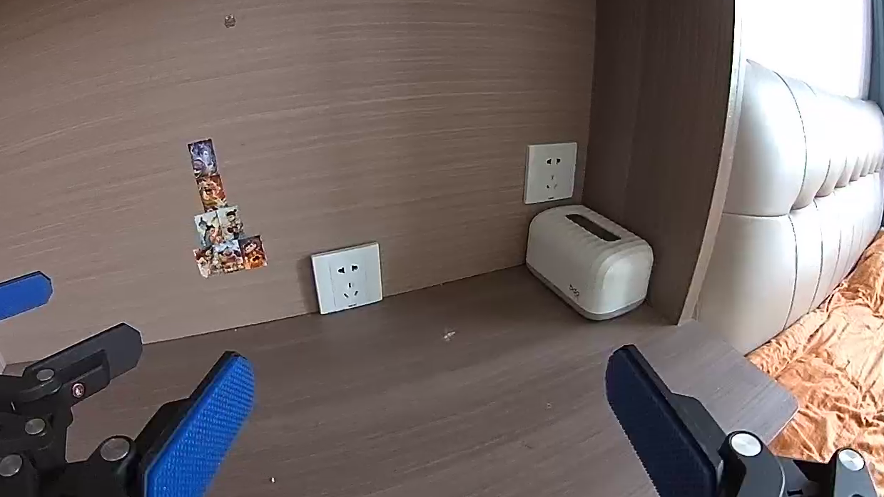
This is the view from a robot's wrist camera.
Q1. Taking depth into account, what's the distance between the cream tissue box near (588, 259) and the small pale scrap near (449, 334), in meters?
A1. ~0.190 m

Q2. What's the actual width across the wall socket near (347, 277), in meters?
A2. Approximately 0.087 m.

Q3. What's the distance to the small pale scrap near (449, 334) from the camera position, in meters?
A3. The small pale scrap near (449, 334) sits about 0.510 m away.

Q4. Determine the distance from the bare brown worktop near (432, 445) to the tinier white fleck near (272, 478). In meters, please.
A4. Straight line: 0.147 m.

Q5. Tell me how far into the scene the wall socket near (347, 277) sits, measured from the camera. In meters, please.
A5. 0.540 m or so.

